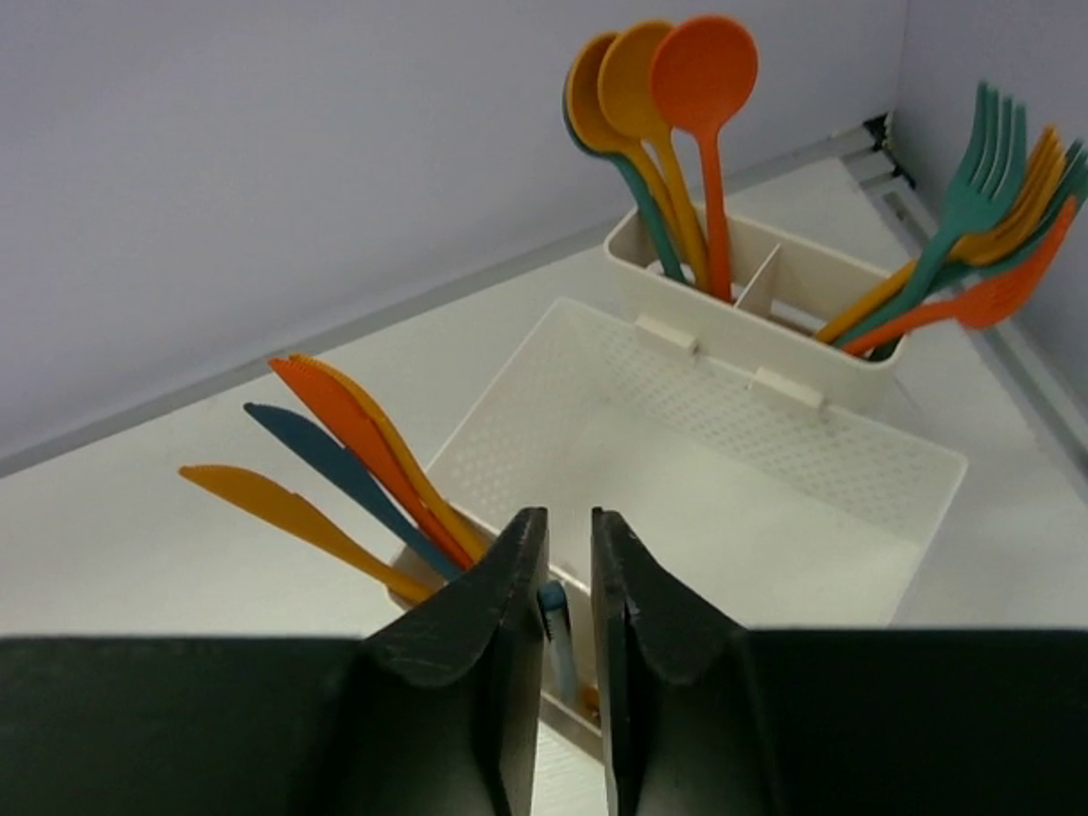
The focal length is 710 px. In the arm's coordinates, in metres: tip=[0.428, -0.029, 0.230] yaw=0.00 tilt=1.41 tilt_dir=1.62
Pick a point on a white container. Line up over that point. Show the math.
White container: at (793, 278)
Spot straight below the gripper: (698, 709)
Offset right in the image: about 0.069 m
Offset up in the image: about 0.151 m
Image right, in the arm's axes = (cos(yaw), sin(yaw)) = (cos(0.00), sin(0.00)) = (1.000, 0.000)
Image up, in the arm's axes = (-sin(yaw), cos(yaw)) = (0.000, 1.000)
Move = offset right * image right + offset up * image up = 0.069 * (1.000, 0.000) + 0.151 * (0.000, 1.000) = (0.069, 0.151) m
Goal = tip + move = (0.428, -0.029) + (0.069, 0.151) = (0.497, 0.122) m
Length of the move = sqrt(0.069^2 + 0.151^2) = 0.166 m
Lined up before the move (within 0.02 m)? 0.166 >= 0.02, so no
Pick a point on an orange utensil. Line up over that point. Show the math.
Orange utensil: at (992, 299)
Spot straight below the gripper: (698, 709)
Offset right in the image: about 0.122 m
Offset up in the image: about 0.092 m
Image right, in the arm's axes = (cos(yaw), sin(yaw)) = (cos(0.00), sin(0.00)) = (1.000, 0.000)
Image up, in the arm's axes = (-sin(yaw), cos(yaw)) = (0.000, 1.000)
Move = offset right * image right + offset up * image up = 0.122 * (1.000, 0.000) + 0.092 * (0.000, 1.000) = (0.122, 0.092) m
Goal = tip + move = (0.428, -0.029) + (0.122, 0.092) = (0.550, 0.063) m
Length of the move = sqrt(0.122^2 + 0.092^2) = 0.153 m
Lined up before the move (within 0.02 m)? 0.153 >= 0.02, so no
